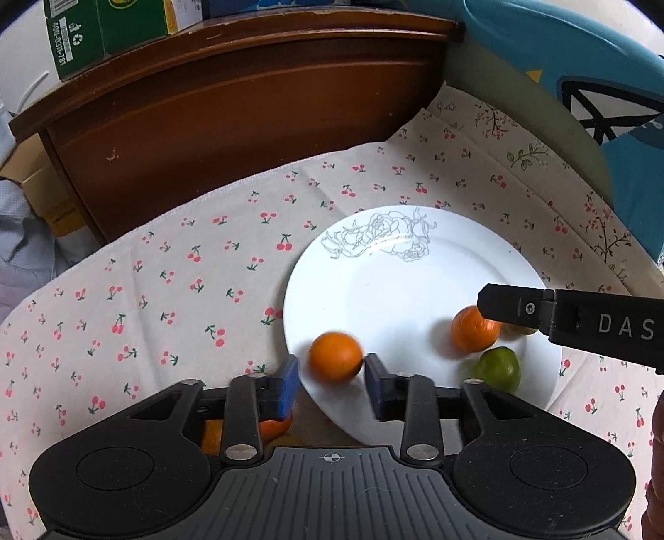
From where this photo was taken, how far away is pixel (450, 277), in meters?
0.232 meters.
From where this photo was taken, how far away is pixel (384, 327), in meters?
0.206 meters.
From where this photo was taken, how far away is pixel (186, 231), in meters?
0.259 meters.
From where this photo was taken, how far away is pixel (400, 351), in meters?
0.196 meters.
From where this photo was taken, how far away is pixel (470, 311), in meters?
0.184 meters.
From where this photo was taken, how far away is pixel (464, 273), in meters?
0.234 meters.
